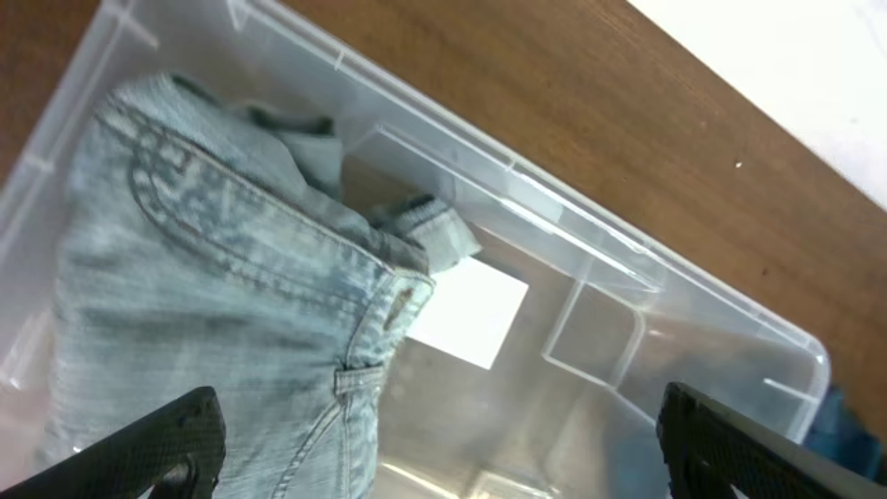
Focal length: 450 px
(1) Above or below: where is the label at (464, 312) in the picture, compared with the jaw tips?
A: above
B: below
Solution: A
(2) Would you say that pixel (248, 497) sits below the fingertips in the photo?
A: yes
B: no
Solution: A
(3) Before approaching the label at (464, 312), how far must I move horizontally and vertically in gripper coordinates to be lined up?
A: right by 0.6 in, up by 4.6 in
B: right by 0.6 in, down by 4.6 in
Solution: B
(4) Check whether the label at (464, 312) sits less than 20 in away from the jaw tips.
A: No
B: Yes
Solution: B
